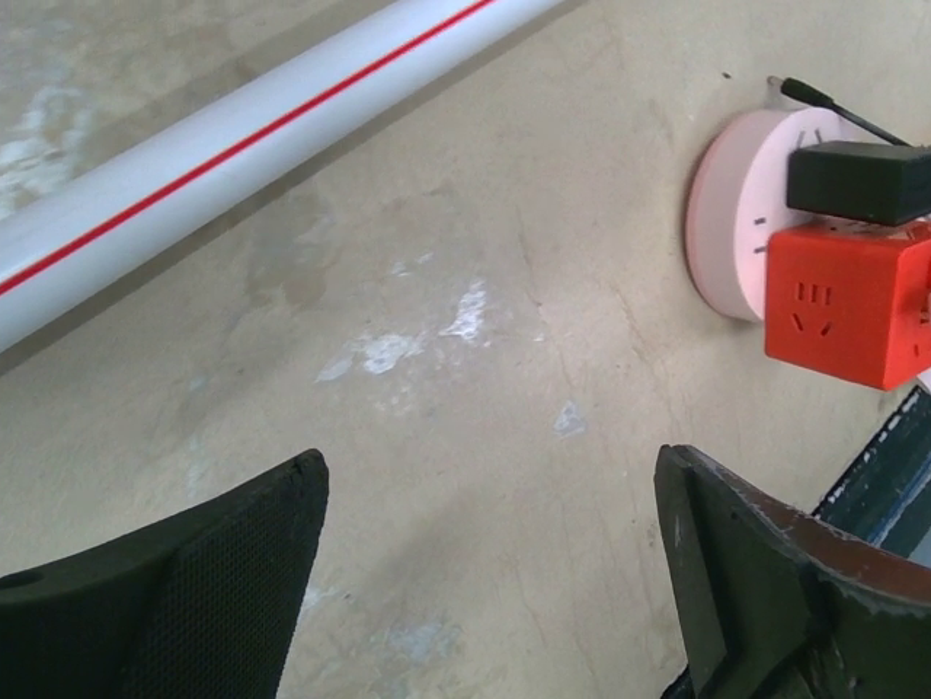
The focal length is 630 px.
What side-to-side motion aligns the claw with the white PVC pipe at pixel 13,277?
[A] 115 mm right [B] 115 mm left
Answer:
B
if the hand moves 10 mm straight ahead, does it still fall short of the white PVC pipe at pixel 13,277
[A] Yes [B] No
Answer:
A
